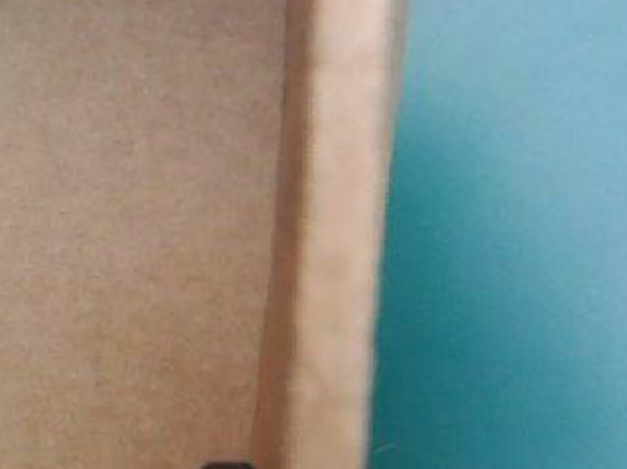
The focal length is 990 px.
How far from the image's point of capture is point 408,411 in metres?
0.273

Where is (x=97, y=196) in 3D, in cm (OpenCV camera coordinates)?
(-3.5, -0.6, 16.1)

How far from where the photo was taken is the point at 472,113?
0.905 feet

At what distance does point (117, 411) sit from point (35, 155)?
0.044 meters

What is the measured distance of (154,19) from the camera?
160 millimetres

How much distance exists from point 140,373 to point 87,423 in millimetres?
12

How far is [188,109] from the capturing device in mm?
160

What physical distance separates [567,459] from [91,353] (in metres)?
0.151

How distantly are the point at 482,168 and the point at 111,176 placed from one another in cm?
13.8

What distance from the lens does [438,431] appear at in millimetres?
271

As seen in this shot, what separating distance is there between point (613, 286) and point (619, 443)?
0.041 metres

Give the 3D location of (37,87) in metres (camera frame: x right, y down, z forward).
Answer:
(-0.045, -0.024, 0.161)

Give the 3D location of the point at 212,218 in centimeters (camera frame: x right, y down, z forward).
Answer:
(-1.6, -0.3, 16.0)

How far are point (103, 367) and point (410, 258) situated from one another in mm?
131

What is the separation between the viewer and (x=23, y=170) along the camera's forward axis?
0.531 ft

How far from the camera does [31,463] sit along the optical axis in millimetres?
162

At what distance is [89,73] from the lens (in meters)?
0.161

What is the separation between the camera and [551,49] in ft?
0.897
